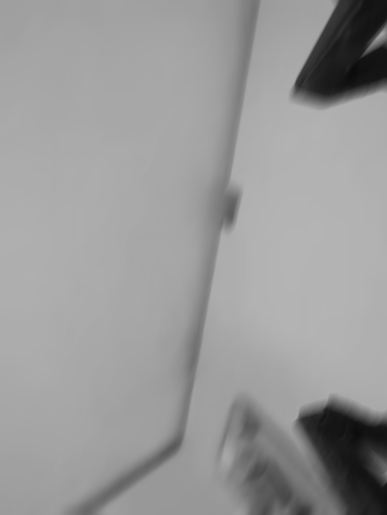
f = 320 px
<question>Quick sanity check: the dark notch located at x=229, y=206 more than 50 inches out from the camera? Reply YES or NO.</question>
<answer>NO</answer>
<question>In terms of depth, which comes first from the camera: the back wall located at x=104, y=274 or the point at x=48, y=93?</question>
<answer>the point at x=48, y=93</answer>
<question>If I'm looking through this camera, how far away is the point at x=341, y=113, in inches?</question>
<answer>14 inches</answer>
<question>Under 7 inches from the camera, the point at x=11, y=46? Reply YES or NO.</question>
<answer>NO</answer>
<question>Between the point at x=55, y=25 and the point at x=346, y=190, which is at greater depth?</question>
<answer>the point at x=346, y=190</answer>
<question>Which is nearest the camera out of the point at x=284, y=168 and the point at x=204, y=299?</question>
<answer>the point at x=284, y=168</answer>
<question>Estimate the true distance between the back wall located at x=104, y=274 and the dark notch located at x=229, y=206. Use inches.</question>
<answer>9 inches</answer>
